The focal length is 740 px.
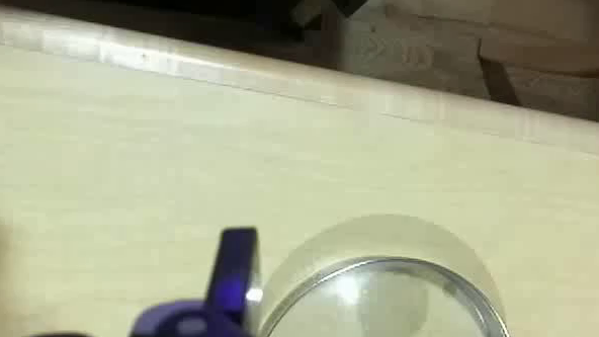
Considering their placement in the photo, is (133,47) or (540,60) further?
(540,60)

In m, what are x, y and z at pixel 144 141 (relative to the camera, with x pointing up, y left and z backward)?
(0.019, 0.106, -0.515)

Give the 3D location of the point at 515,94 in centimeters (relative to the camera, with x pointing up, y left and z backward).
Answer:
(13.6, -39.9, -135.8)

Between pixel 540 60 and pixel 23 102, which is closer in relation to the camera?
pixel 23 102

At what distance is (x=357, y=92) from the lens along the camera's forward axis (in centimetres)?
55.0

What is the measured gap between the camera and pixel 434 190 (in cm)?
55.9

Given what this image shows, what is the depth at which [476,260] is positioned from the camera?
0.568 m

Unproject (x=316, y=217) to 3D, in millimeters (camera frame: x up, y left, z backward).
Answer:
(-36, -13, -541)

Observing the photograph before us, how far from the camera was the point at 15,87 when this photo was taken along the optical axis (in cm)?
49.7

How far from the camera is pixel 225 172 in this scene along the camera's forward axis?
1.730 ft

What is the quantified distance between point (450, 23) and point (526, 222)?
0.937 metres

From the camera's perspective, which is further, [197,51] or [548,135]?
[548,135]

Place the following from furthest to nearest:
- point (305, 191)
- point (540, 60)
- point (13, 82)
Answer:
1. point (540, 60)
2. point (305, 191)
3. point (13, 82)

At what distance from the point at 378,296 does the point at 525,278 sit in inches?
4.79

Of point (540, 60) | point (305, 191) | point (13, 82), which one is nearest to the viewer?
point (13, 82)

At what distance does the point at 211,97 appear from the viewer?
1.721 ft

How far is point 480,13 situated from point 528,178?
37.73 inches

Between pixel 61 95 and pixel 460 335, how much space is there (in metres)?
0.341

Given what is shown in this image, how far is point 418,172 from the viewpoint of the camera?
557 mm

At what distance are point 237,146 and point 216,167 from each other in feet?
0.070

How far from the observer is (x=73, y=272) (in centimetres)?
50.7

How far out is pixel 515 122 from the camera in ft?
1.878
